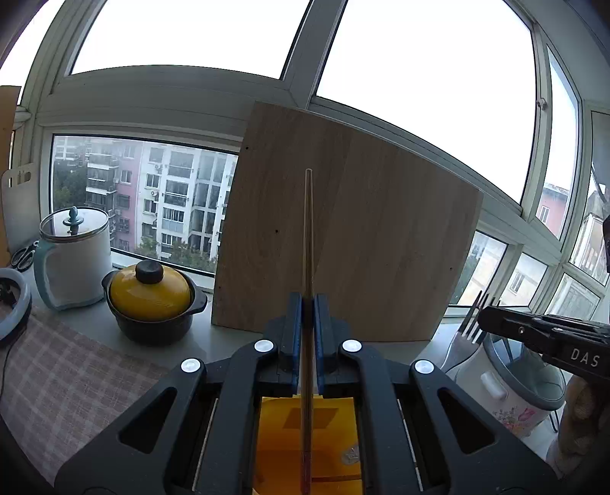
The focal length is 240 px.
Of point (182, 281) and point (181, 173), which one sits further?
point (181, 173)

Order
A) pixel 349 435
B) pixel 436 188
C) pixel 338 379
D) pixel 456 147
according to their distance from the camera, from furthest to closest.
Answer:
pixel 456 147
pixel 436 188
pixel 349 435
pixel 338 379

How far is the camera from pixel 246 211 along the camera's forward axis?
1.216ft

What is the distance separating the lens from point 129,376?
0.744 feet

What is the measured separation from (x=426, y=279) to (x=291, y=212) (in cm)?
33.4

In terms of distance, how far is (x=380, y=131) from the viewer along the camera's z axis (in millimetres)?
442

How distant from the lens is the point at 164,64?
0.985 feet

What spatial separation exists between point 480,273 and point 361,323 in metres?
0.58

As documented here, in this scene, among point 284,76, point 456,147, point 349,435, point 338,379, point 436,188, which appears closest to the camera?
point 338,379

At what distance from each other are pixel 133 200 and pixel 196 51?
14.12 inches

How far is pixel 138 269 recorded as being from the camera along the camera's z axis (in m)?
0.30

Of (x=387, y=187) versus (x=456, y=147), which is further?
(x=456, y=147)

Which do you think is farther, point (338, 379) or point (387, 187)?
point (387, 187)

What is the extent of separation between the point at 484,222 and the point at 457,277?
0.19 meters

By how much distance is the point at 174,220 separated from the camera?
1.562 ft

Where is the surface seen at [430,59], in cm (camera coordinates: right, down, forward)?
(32.4, -47.0, 40.9)

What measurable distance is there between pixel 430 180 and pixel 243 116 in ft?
1.23

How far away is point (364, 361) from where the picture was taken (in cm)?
7.0

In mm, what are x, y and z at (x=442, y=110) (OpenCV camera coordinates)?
(356, -340, 469)

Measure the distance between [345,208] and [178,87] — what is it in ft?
1.26

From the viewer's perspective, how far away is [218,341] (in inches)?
14.75

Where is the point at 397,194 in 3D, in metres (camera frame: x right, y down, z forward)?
(0.170, -0.087, 0.410)

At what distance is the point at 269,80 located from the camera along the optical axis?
1.125ft
